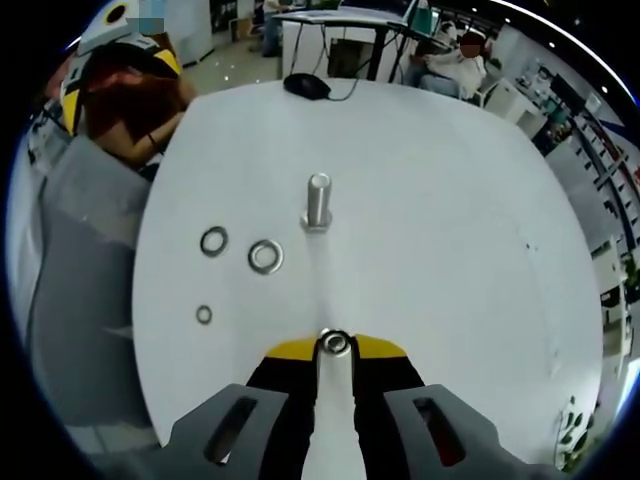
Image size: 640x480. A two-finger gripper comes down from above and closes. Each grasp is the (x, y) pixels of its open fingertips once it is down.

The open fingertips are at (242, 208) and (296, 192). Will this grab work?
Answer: No

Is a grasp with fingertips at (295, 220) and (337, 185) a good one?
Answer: Yes

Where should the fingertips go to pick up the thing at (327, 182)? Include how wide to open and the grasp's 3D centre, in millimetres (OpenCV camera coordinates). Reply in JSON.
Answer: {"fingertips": [[299, 204], [337, 203]], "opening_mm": 35, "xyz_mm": [-8, -36, 191]}

